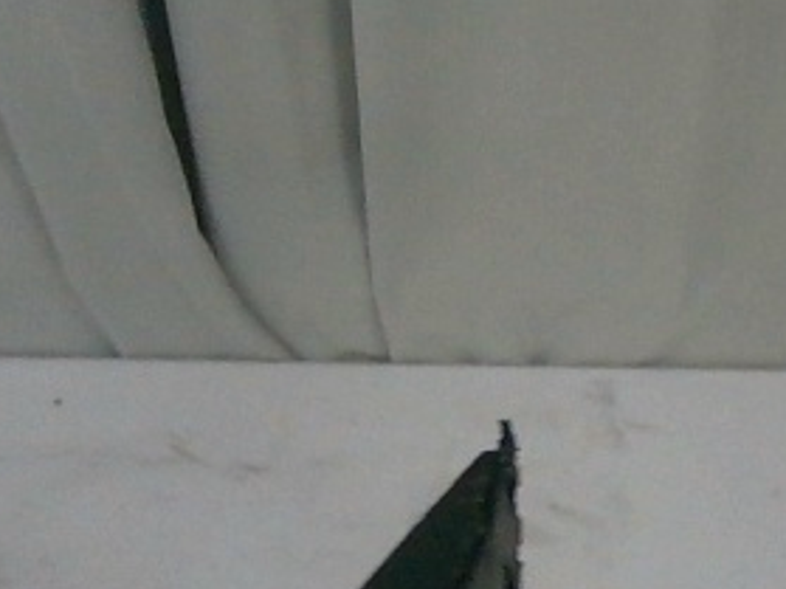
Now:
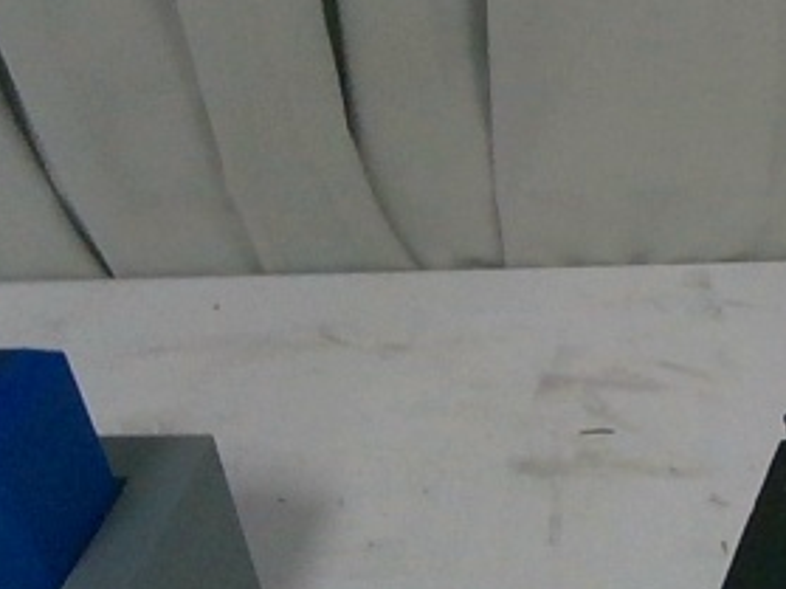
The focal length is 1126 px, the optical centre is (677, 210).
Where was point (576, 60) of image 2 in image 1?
[464, 171]
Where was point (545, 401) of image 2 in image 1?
hidden
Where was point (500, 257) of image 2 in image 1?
[383, 352]
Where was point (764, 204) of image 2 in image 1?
[679, 317]
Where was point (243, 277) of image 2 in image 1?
[93, 361]
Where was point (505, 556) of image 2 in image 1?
out of view
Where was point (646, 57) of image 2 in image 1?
[546, 170]
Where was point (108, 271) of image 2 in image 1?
out of view
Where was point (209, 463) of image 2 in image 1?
out of view
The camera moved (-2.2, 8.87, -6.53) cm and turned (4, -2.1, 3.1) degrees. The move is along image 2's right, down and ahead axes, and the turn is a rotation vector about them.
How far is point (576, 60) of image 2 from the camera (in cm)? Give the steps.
In image 1: (464, 171)
Lens distortion: small
With the camera's turn undone = (464, 171) rotated by (-4, 2.1, -3.1) degrees = (507, 260)
Parallax in y = 260 - 60 = 200 px
Pixels from centre = 260 - 210 = 50 px
Depth = (focal length · move down - pixels from centre · move ahead) / parallax = (1126 · 8.87 - 50 · (-6.53)) / 200 = (9987.62 - (-326.5)) / 200 = 10314.12 / 200 = 51.6 cm
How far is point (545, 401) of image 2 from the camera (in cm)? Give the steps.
In image 1: hidden, so can't triangulate
Depth ≈ 51.5 cm
